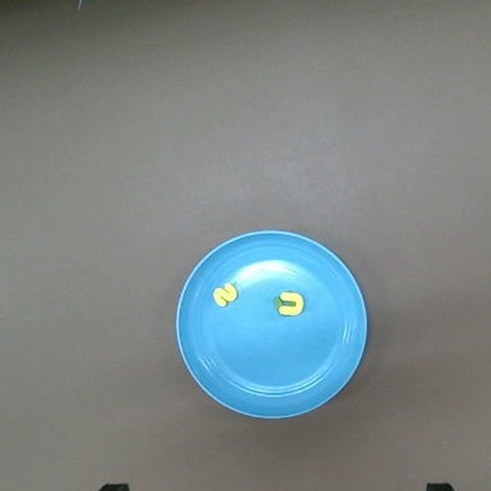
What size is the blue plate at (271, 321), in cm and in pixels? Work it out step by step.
Actual span ≈ 19.7 cm
Edges: (177, 324), (366, 324)
Span in the image = 366 - 177 = 189 px
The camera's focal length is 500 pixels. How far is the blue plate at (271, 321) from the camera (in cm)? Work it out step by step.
Depth = focal length × actual span / span in the image = 500 × 19.7 / 189 = 52.1 cm
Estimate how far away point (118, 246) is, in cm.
53.3
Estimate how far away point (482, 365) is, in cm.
55.3
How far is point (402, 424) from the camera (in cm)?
56.0
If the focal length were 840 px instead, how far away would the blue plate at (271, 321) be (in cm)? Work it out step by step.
Depth = focal length × actual span / span in the image = 840 × 19.7 / 189 = 87.6 cm
